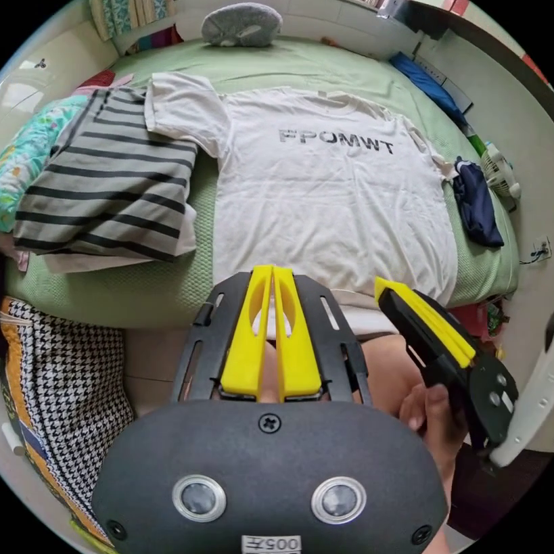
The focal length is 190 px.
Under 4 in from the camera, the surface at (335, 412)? yes
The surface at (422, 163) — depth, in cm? roughly 44.2 cm
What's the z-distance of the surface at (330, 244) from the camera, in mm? roughly 378 mm
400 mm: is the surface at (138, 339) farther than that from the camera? yes
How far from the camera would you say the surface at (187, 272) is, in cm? roughly 36.4 cm
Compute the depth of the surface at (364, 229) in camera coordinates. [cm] roughly 38.8 cm
